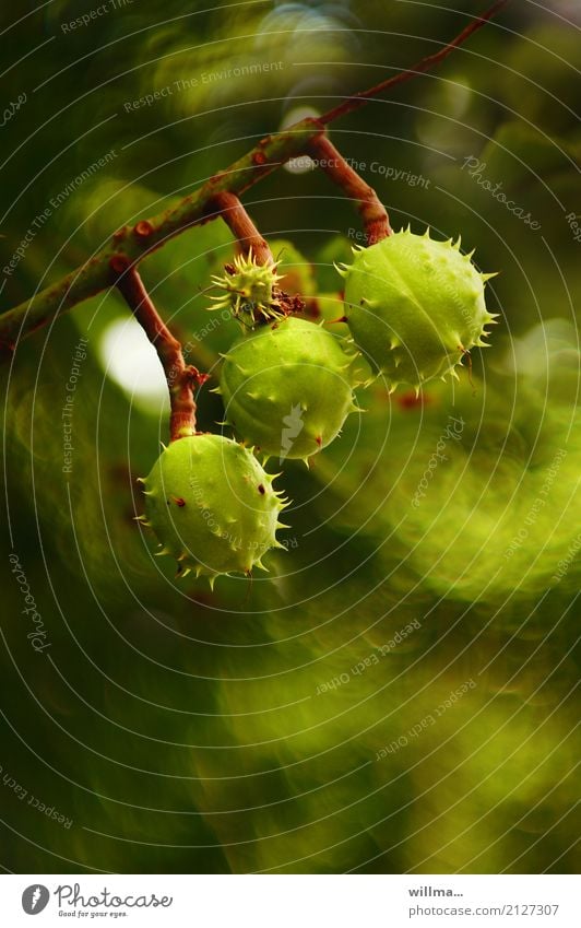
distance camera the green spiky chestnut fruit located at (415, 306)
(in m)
It's roughly 0.448 metres from the lens.
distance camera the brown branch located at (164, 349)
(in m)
It's roughly 0.492 metres from the lens.
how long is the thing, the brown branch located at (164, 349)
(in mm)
Maybe 64 millimetres.
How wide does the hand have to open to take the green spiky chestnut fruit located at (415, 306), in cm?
I'd put it at 4.7 centimetres.
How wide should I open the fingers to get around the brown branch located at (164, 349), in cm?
About 0.8 centimetres, judging by the image.
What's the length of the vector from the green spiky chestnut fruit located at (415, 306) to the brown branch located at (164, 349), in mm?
~92 millimetres
